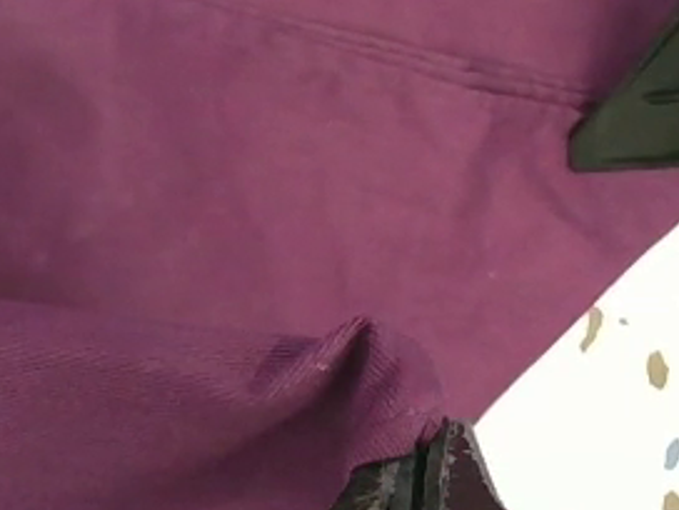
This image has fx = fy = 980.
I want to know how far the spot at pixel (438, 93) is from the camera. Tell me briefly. 30.7 cm.
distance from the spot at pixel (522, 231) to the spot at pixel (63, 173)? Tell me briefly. Approximately 15.3 cm.
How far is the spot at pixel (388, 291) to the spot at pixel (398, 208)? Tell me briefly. About 2.7 cm apart.
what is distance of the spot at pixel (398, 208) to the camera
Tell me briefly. It's 31.1 cm away.
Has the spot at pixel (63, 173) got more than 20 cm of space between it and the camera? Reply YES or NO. YES.
